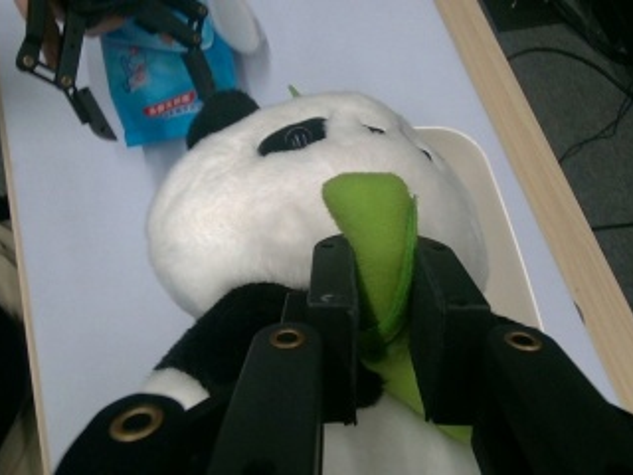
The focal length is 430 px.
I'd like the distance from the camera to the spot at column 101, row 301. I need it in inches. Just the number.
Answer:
15.6
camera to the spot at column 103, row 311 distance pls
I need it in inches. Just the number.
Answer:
15.5
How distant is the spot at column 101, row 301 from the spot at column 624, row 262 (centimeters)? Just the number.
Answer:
151.9
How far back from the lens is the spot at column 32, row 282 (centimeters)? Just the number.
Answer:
39.5
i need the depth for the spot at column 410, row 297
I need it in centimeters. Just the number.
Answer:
9.5
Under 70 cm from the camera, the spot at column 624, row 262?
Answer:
No.
